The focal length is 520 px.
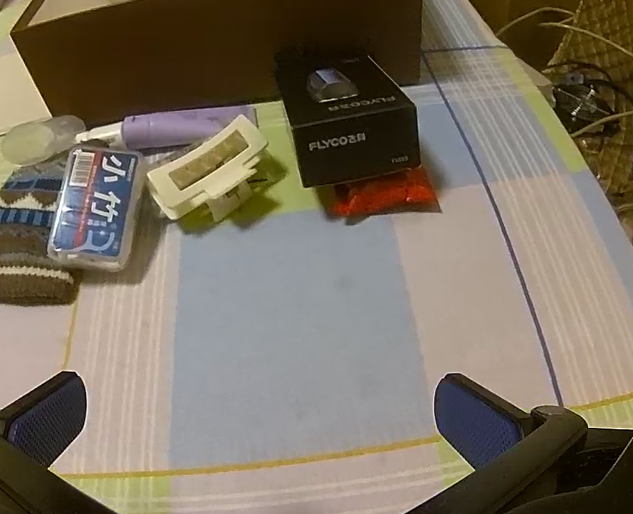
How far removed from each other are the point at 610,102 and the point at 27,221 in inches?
37.73

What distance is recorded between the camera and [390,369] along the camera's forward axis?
0.299 m

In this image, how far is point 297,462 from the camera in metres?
0.272

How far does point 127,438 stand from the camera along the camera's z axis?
0.284 meters

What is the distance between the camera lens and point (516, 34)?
0.963 meters

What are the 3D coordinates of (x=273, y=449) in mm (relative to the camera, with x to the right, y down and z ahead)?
(-22, 105, 277)

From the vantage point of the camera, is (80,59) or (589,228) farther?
(80,59)

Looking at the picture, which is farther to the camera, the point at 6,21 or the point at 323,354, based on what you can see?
the point at 6,21

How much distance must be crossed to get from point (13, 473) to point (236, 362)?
0.810ft

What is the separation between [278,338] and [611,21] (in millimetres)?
859

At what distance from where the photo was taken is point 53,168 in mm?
374

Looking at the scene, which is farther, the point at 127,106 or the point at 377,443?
the point at 127,106

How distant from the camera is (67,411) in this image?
110 mm

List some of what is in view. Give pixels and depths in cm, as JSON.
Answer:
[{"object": "red packet", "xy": [383, 196], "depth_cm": 35.4}, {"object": "blue floss case", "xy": [94, 209], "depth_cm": 33.5}, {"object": "open brown box", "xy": [219, 41], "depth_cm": 39.8}, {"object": "purple tube", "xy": [184, 124], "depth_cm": 41.8}, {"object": "black FLYCO box", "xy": [350, 120], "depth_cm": 31.7}, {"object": "knitted pouch", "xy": [21, 242], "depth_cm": 34.5}]

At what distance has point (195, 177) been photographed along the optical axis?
0.360 m

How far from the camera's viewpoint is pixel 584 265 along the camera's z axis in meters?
0.326

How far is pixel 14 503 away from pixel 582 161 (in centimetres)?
42.2

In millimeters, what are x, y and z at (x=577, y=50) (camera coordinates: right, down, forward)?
(523, -398, 902)
